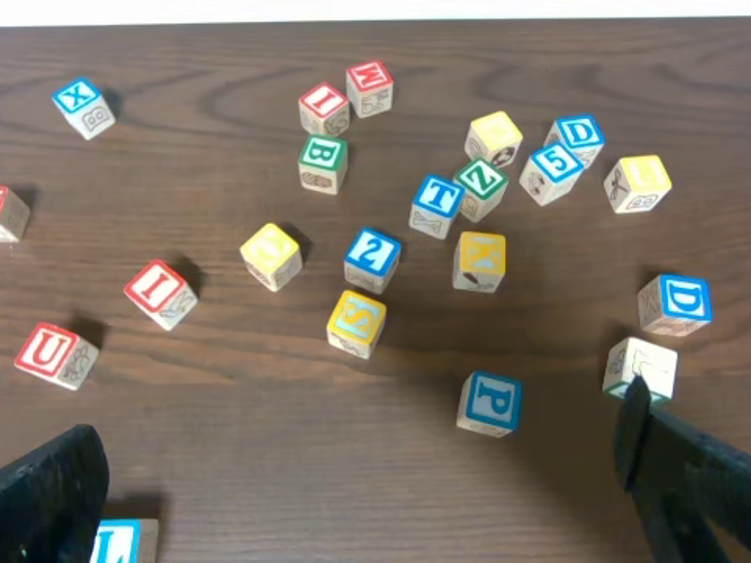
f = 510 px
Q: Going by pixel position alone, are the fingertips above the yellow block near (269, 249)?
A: No.
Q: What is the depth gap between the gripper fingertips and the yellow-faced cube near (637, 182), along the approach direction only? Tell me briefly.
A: 11.6 inches more.
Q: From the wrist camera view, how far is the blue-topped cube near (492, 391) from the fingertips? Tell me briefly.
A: Looks like 8.8 inches.
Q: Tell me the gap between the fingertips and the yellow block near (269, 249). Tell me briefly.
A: 10.2 inches.
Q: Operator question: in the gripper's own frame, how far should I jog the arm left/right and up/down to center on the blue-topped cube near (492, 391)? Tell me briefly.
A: Move the gripper 3.2 inches right and 4.5 inches down.
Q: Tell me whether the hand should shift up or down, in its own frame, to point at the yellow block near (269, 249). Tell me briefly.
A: You'd move down.
